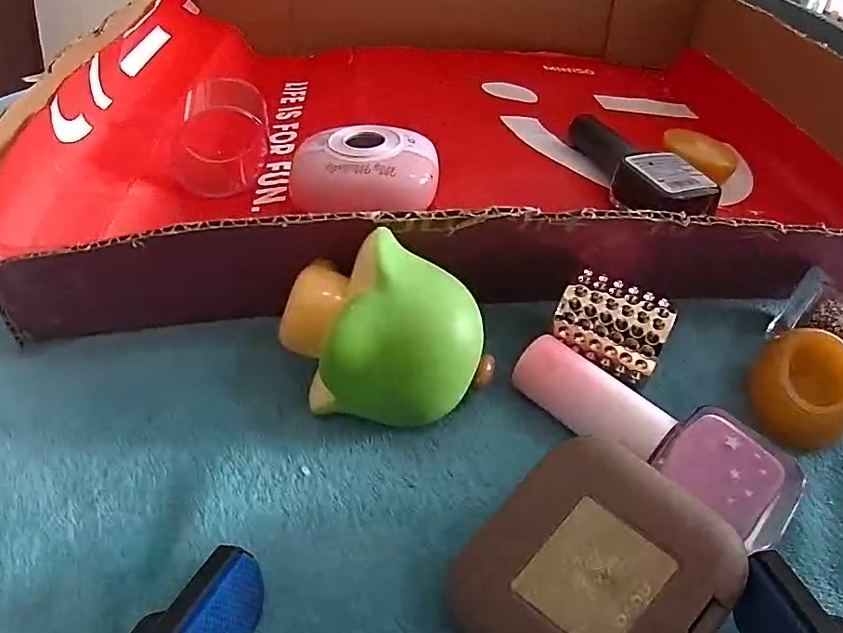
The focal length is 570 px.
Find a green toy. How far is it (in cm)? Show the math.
Pixel: (393, 332)
Endpoints: (316, 373), (468, 291)
Apparent span = √((468 − 316)² + (373 − 291)²) = 173 px
Actual span ≈ 3.9 cm
Depth = focal length × actual span ÷ apparent span = 570 × 3.9 ÷ 173 = 12.8 cm
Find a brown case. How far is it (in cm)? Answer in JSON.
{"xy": [603, 575], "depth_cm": 9.2}
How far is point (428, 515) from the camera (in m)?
0.125
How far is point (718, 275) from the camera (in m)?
0.174
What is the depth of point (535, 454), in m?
0.140
